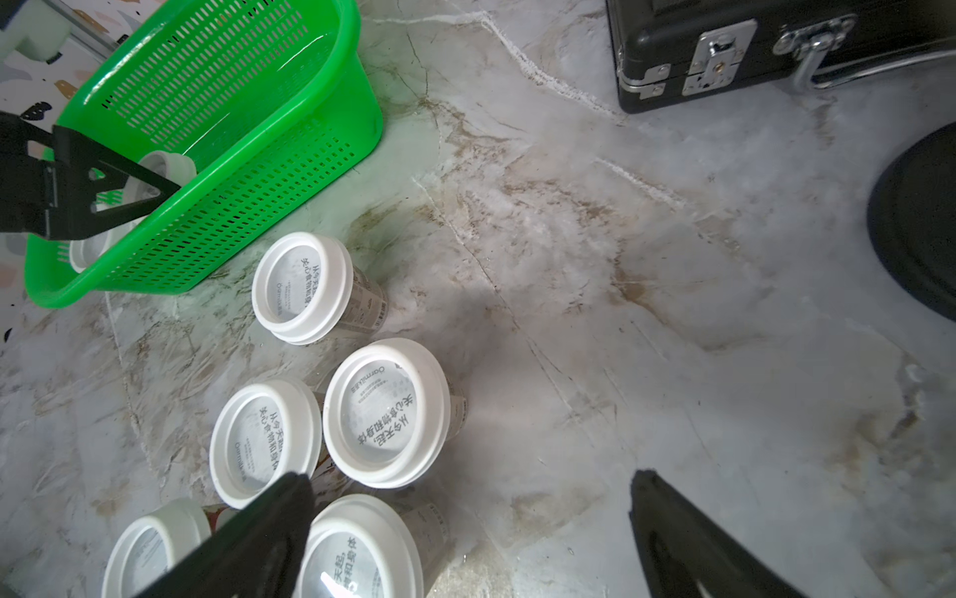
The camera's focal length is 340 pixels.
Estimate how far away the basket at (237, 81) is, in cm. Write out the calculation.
Real span ~ 25.0 cm
Edge pixels: (119, 52), (257, 235)
Span in pixels = sqrt((257 - 119)**2 + (235 - 52)**2) = 229 px
Distance = focal length * real span / span in pixels = 340 * 25.0 / 229 = 37.1 cm
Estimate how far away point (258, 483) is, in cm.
19.6
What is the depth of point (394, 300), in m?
0.281
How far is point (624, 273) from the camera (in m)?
0.224
